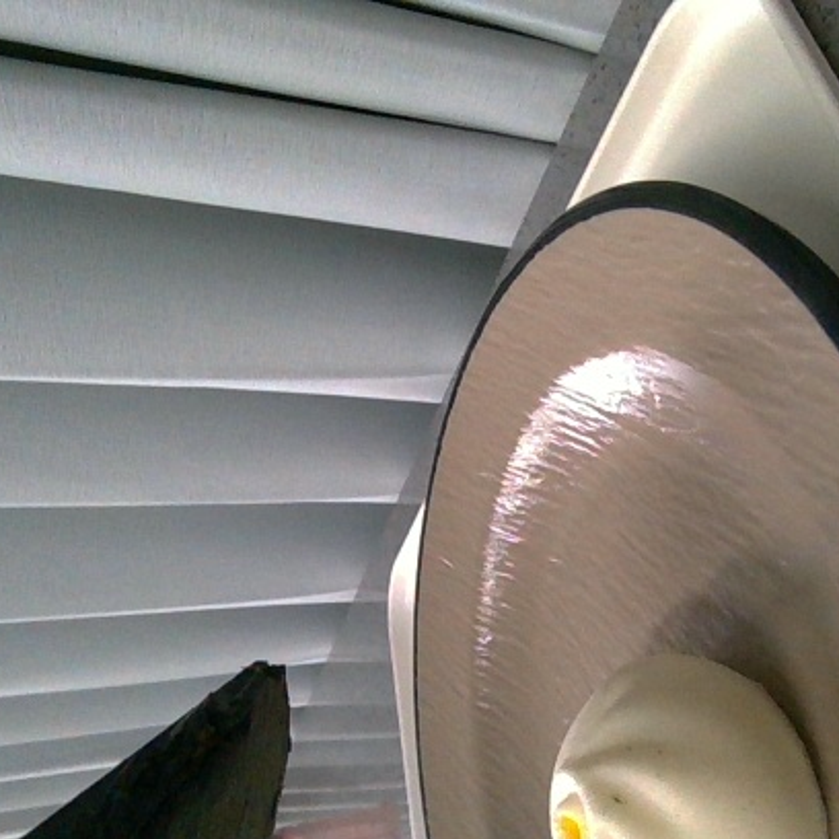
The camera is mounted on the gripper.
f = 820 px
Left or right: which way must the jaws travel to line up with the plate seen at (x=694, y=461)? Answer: right
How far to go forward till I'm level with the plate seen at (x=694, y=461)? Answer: 7.7 centimetres
